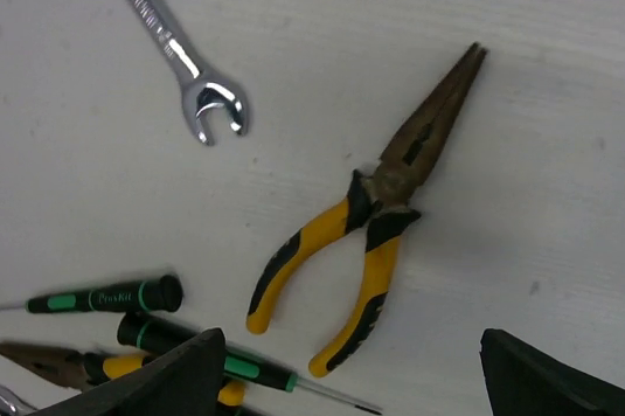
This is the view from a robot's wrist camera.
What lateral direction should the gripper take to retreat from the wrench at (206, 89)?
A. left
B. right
B. right
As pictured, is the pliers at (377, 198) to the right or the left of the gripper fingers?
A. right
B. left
A. right
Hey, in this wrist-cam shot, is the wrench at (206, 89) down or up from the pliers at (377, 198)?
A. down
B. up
B. up
